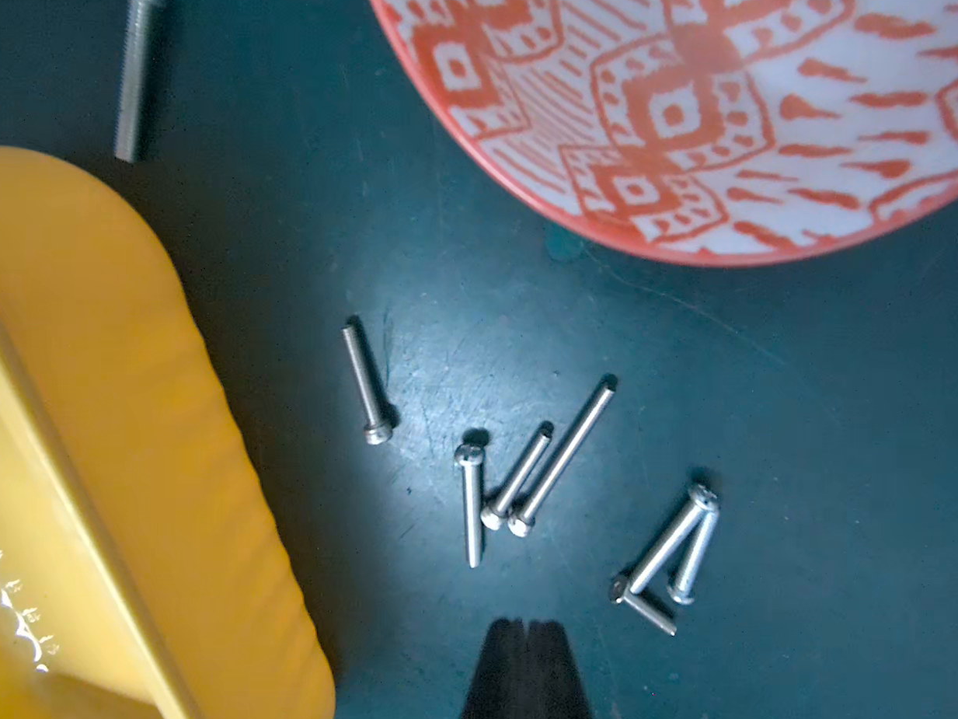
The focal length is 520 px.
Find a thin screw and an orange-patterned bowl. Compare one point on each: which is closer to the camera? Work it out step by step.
Thin screw: pixel (522, 521), depth ≈ 16.9 cm
Orange-patterned bowl: pixel (734, 81), depth ≈ 10.8 cm
Compare the depths: 10.8 < 16.9
Closer: orange-patterned bowl
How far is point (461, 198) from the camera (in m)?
0.144
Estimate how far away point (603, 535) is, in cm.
17.3
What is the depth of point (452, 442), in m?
0.169
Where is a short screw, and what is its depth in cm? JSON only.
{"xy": [470, 453], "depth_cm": 16.5}
